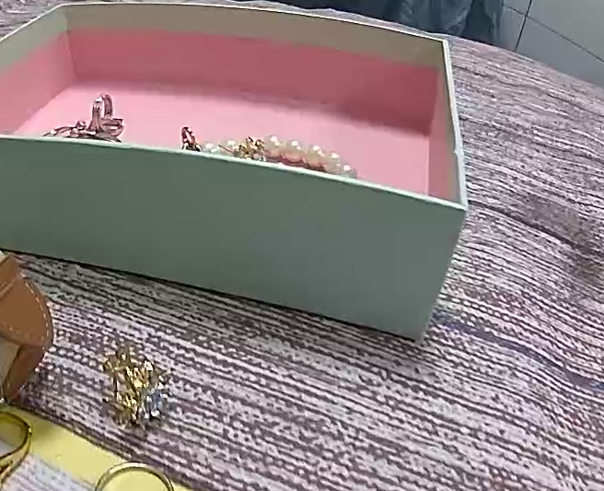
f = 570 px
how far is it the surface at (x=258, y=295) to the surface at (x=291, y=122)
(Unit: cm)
About 12 cm.

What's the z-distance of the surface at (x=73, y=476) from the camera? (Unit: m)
I'd estimate 0.12 m.

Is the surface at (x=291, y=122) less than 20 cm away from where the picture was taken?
nope

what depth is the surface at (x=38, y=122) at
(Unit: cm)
Estimated at 26 cm.

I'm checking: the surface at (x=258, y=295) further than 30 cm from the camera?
nope

